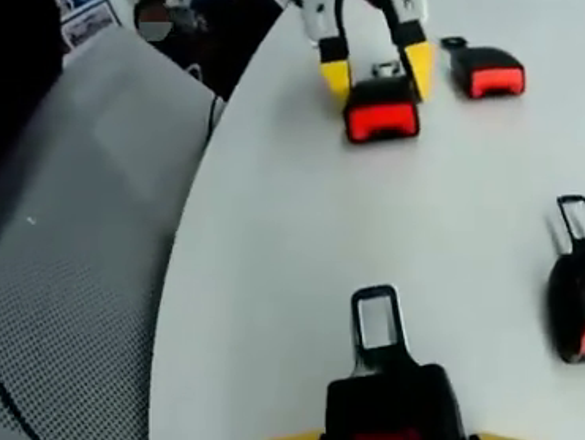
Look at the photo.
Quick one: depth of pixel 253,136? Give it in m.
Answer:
approx. 0.317 m
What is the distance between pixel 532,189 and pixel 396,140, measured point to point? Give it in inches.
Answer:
approx. 4.0 in
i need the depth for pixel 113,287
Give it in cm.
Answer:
approx. 22.8 cm
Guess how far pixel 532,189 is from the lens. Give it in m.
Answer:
approx. 0.157 m
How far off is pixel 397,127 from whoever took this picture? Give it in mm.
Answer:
approx. 213 mm
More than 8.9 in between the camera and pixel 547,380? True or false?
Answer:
false
